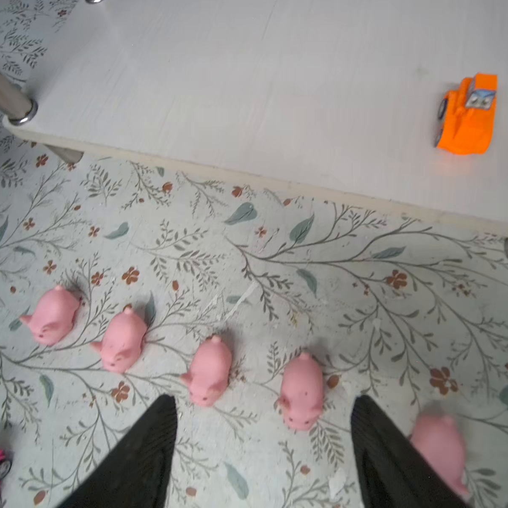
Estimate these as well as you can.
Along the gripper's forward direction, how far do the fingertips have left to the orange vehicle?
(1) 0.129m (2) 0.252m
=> (1)
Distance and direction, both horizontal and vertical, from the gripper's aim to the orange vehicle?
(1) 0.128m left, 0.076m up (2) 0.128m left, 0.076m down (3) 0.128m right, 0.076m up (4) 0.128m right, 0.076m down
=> (3)
